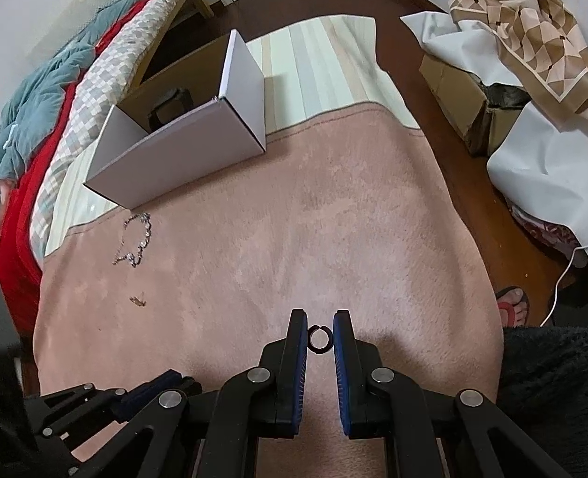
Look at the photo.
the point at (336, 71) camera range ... 25 centimetres
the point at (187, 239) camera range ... 24 centimetres
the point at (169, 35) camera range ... 179 centimetres
